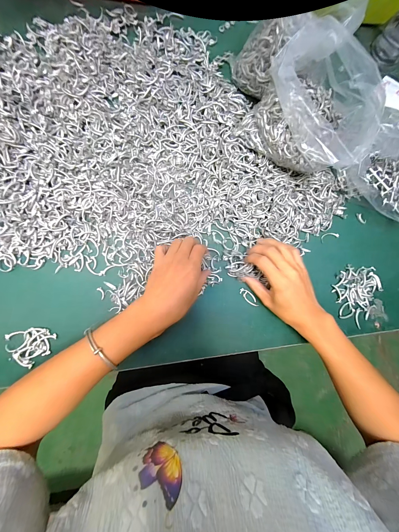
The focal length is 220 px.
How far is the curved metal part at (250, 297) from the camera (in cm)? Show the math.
Edge pixels: (241, 288), (256, 306)
True size ≈ 3.8 cm
Apparent size = sqrt((256 - 241)^2 + (306 - 288)^2) = 23 px
Depth = focal length * true size / apparent size = 220 * 3.8 / 23 = 36.3 cm
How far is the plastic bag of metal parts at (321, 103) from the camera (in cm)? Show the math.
Edge pixels: (345, 27), (278, 165)
True size ≈ 23.0 cm
Apparent size = sqrt((345 - 278)^2 + (165 - 27)^2) = 153 px
Depth = focal length * true size / apparent size = 220 * 23.0 / 153 = 33.1 cm
